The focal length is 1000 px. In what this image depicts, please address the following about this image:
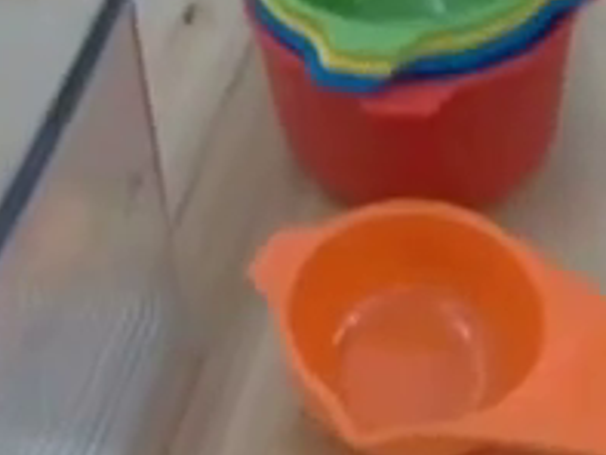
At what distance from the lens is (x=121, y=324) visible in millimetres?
255

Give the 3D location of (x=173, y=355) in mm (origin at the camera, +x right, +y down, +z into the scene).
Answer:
(-30, 31, 251)

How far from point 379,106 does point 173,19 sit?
0.134 metres

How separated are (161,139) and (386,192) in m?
0.077

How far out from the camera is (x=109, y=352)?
0.824 feet

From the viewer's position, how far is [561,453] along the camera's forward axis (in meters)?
0.192

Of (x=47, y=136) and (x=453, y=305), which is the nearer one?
(x=47, y=136)

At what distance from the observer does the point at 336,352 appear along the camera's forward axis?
23.1 cm

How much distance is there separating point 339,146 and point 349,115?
0.013m

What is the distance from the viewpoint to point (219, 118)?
30.9 centimetres

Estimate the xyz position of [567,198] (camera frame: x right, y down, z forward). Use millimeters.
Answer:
(73, -9, 271)

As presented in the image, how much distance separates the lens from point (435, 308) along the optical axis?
0.785ft

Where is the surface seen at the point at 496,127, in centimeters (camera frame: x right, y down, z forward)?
(4.8, -2.4, 24.3)

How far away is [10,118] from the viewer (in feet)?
1.041

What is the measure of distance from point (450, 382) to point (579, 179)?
80 millimetres

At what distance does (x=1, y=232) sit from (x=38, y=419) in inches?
4.25

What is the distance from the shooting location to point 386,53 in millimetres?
224

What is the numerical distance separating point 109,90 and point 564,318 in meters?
0.101

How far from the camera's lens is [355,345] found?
9.20 inches
